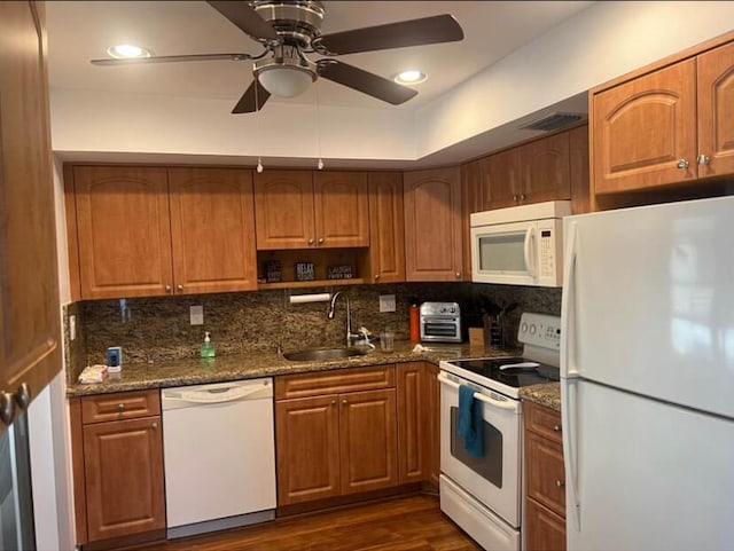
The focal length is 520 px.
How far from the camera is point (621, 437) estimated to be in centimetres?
154

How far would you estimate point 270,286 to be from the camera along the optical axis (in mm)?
3145

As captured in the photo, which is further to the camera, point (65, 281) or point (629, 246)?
point (65, 281)

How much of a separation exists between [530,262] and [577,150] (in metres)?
0.53

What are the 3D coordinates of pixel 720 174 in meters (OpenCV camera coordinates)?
(0.93, -0.27, 1.36)

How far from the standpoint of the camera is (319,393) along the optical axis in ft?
9.32

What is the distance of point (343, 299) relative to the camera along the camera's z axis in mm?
3500

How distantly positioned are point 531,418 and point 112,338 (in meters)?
2.34

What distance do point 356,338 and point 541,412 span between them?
1.58 meters

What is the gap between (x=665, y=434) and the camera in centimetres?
139

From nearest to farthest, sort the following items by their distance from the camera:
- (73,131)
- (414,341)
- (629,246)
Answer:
(629,246) < (73,131) < (414,341)

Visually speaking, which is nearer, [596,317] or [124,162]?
[596,317]

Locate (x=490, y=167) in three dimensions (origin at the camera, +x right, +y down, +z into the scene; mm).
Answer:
(689, -602, 2887)

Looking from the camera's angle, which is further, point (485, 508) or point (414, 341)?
point (414, 341)

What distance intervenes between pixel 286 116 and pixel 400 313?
1.65 metres

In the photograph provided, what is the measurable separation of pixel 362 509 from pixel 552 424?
1417 millimetres

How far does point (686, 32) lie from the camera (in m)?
0.86

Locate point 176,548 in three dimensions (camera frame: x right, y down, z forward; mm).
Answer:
(-964, 1378, 2609)

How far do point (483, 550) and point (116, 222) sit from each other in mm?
2496

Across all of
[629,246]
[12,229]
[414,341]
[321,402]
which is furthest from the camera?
[414,341]

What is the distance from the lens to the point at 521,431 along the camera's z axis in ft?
7.19

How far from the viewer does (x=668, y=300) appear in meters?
1.36

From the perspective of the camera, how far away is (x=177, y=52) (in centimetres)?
63
